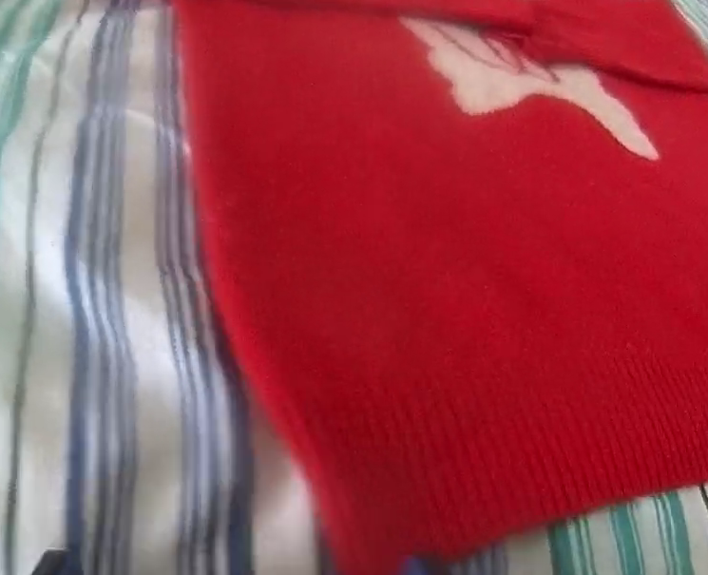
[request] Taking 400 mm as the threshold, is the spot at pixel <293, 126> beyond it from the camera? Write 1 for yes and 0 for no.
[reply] 0
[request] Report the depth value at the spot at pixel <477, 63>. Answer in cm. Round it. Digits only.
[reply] 27
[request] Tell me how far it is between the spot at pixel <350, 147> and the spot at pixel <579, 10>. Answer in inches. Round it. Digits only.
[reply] 11
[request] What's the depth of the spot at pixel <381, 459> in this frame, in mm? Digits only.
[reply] 131
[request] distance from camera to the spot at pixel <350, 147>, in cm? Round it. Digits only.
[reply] 20
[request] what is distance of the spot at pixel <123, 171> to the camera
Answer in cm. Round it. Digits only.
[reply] 18
